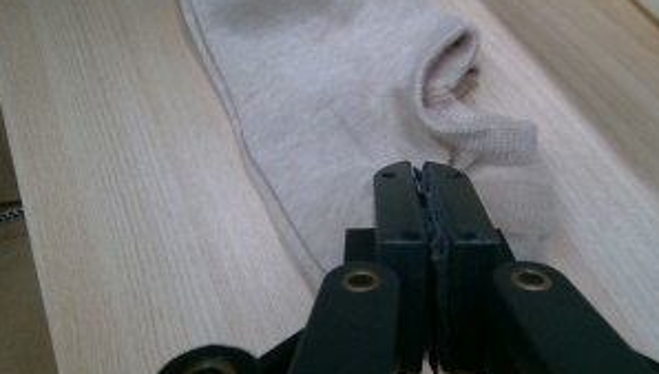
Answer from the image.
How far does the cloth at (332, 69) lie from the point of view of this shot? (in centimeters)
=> It's 17.5 centimeters away.
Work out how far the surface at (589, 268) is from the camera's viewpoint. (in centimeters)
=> The surface at (589, 268) sits about 13.4 centimeters away.
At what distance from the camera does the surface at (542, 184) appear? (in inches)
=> 5.7 inches or so.
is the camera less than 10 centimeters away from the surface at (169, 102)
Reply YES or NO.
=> NO.
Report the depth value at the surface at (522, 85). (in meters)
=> The camera is 0.159 meters from the surface at (522, 85).
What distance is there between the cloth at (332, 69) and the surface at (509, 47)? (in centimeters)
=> Just about 6.4 centimeters.
